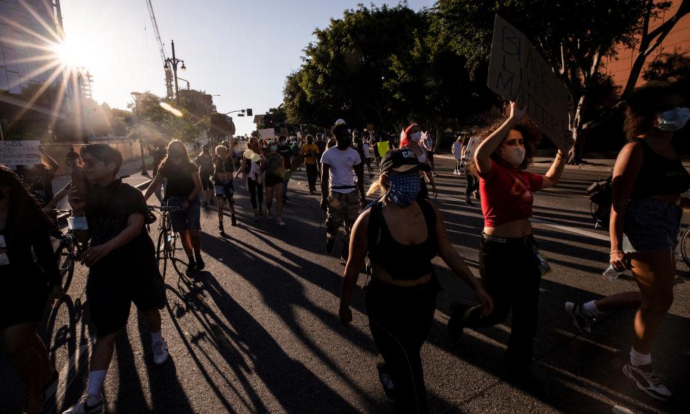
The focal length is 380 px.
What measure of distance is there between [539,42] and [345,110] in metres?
31.1

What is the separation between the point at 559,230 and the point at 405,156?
5.93 metres

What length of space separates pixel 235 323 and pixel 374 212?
2612 millimetres

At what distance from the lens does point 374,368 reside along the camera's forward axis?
3.15 m

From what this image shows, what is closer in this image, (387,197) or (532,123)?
(387,197)

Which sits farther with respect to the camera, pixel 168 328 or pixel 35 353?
pixel 168 328

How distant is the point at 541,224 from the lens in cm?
739

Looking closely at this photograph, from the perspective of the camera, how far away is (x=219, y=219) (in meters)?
8.04

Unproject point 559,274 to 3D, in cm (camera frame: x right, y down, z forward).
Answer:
(276, 87, 494)

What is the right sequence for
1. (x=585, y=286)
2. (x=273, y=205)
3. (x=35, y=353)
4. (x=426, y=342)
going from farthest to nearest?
(x=273, y=205) → (x=585, y=286) → (x=426, y=342) → (x=35, y=353)

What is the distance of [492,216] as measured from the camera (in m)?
2.77

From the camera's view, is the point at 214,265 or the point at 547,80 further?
the point at 214,265

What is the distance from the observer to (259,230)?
320 inches

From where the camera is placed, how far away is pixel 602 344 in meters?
3.29

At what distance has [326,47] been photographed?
41000 mm

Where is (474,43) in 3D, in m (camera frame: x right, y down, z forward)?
(5.97, -7.58, 17.70)

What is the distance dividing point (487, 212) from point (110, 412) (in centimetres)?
310

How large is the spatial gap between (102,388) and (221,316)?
1.38 metres

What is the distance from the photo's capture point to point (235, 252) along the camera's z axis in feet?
21.8

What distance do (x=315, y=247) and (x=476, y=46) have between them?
15.4 metres

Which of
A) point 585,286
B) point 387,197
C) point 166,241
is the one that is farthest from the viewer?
point 166,241

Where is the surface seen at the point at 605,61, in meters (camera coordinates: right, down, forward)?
(18.84, -10.52, 27.70)

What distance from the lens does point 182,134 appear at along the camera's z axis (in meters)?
32.2
